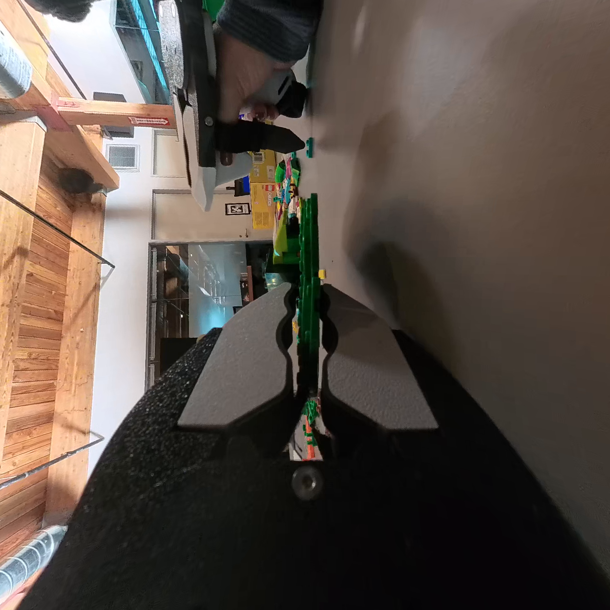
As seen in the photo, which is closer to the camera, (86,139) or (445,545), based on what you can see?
(445,545)

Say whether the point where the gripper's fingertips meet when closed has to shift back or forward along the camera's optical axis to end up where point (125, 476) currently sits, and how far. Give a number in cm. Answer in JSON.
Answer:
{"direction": "back", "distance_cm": 9.0}

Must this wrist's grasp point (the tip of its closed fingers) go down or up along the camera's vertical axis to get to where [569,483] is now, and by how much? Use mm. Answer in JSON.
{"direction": "down", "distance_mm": 44}

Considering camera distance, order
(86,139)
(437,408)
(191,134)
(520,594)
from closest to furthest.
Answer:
(520,594) → (437,408) → (191,134) → (86,139)

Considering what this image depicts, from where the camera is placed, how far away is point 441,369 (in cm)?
7.9

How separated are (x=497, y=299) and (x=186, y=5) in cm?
24.8

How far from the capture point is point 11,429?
2.721 meters

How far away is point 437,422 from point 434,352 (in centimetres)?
2.7

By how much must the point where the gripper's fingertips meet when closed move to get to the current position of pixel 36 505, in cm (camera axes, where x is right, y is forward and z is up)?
(-309.1, 279.7, -231.9)

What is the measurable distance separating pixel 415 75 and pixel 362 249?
2.79 inches

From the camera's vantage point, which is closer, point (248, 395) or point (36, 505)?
point (248, 395)

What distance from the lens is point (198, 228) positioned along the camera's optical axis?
169.52 inches

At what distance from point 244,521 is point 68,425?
4672 mm

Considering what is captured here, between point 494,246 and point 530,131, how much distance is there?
0.077 ft

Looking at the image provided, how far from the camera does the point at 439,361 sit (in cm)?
8.4

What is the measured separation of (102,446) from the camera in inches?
132.21

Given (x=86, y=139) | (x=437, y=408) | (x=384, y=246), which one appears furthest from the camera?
(x=86, y=139)

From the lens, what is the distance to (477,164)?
0.065 metres

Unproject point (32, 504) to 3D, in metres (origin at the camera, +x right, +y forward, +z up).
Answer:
(-3.074, 2.888, -2.250)

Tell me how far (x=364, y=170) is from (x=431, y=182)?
0.187 ft

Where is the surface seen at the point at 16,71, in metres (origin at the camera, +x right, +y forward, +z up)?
(-2.363, 2.098, 1.918)

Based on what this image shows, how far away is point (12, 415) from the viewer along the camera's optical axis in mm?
2743

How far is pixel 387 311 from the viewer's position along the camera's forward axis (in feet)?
0.381

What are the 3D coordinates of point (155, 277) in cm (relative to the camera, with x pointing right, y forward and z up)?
(-235.9, 403.8, 43.9)

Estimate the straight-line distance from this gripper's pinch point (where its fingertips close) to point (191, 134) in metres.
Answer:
0.179

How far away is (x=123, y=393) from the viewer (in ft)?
11.593

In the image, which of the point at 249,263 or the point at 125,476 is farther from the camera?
the point at 249,263
